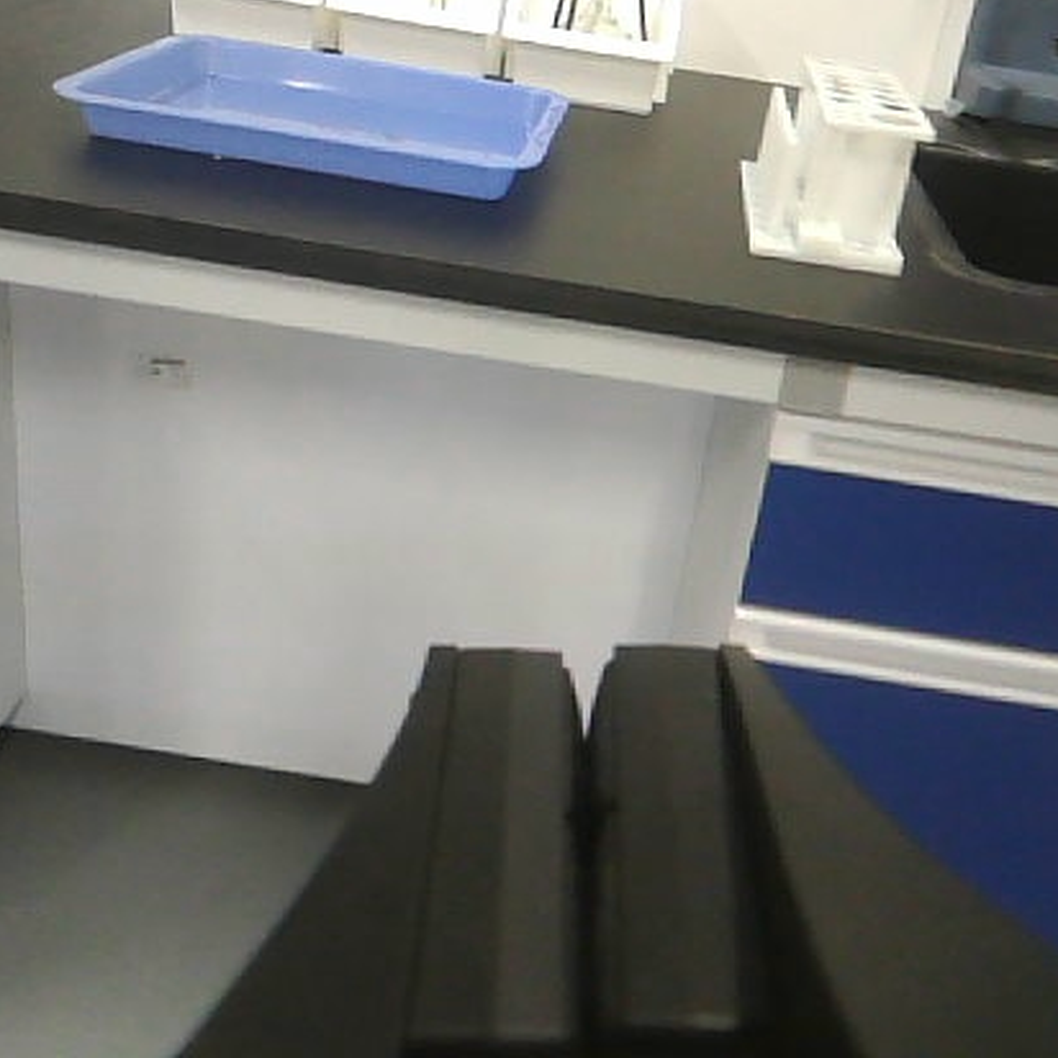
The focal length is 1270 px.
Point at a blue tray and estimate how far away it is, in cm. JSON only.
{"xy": [319, 106], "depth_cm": 102.7}
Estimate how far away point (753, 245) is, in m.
0.842
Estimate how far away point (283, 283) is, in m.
0.762
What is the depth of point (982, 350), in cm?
73.7
